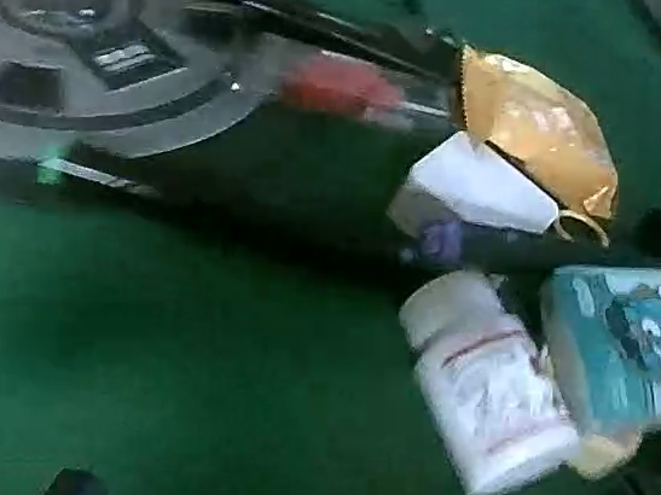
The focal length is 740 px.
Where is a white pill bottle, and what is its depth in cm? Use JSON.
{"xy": [487, 383], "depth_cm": 19.6}
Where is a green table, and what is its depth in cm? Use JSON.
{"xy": [227, 413], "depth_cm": 19.2}
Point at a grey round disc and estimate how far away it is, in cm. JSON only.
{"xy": [40, 39], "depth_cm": 24.9}
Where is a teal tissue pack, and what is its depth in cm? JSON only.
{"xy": [656, 353], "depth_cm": 21.1}
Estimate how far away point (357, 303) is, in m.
0.232
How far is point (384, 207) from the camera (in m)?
0.262
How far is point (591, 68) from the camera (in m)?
0.408
